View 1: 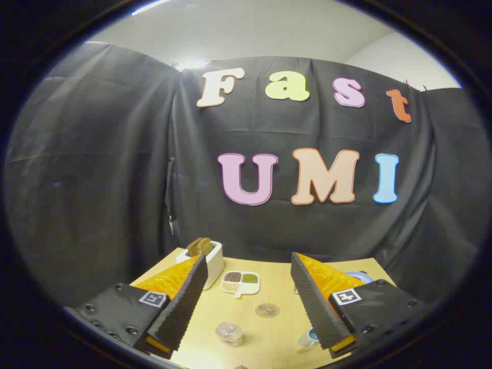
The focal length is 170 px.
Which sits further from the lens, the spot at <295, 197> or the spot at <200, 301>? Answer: The spot at <295, 197>
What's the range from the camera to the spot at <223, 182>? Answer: 85.7 cm
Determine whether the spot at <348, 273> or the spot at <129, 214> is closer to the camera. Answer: The spot at <348, 273>
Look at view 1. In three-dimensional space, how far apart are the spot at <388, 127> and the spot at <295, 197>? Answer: 74.6 cm
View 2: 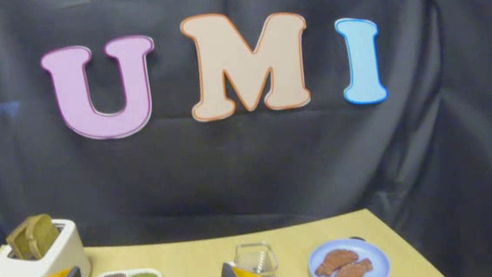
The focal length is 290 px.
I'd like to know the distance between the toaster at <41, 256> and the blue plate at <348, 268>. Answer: 62.1 cm
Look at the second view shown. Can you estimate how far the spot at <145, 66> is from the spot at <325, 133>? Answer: 53.8 cm
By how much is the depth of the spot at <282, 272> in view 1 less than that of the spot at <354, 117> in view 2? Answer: 22.7 cm
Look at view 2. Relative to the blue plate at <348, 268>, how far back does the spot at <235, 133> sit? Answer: 21.7 cm
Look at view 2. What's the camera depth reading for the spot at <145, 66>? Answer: 65.5 cm
